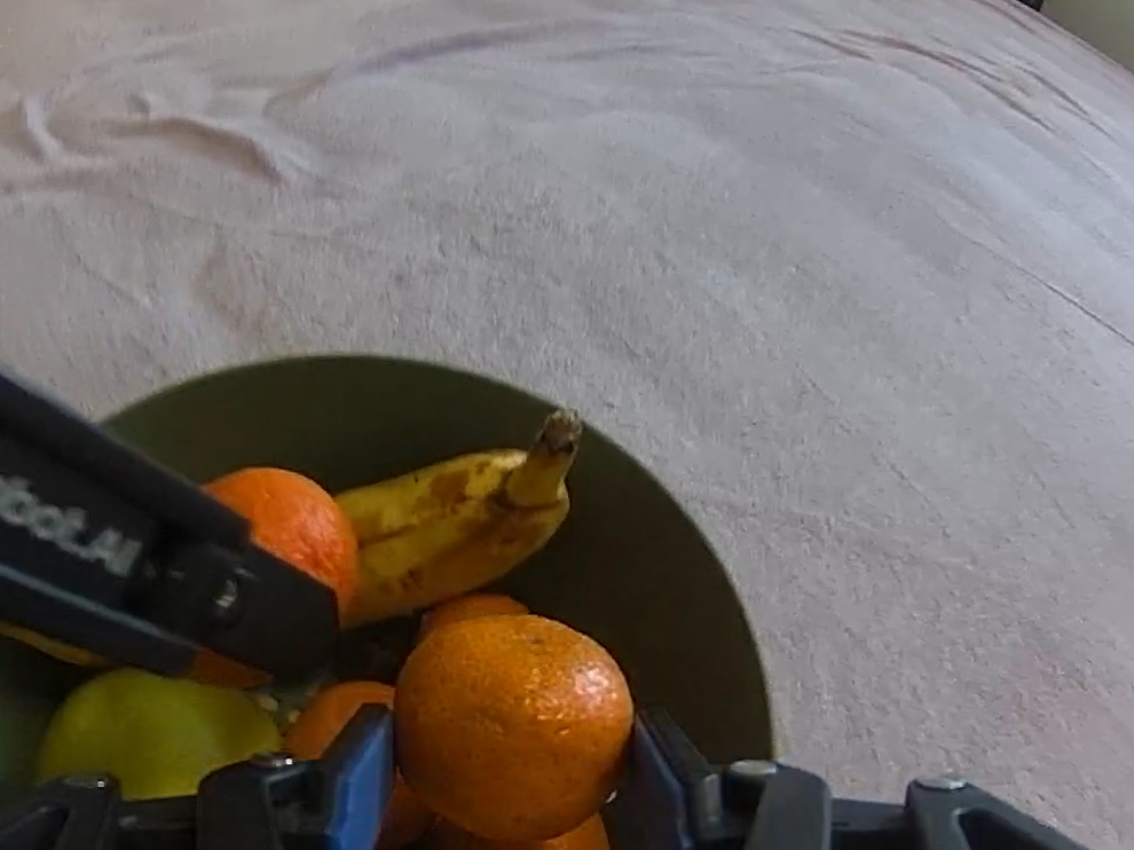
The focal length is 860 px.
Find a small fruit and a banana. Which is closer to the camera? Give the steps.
Small fruit: pixel (512, 710), depth ≈ 13.2 cm
Banana: pixel (442, 529), depth ≈ 21.4 cm
Comparison: 13.2 < 21.4
Answer: small fruit
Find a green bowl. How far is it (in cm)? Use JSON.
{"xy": [627, 571], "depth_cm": 22.1}
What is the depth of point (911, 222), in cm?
47.8
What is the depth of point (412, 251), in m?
0.381
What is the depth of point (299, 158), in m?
0.423
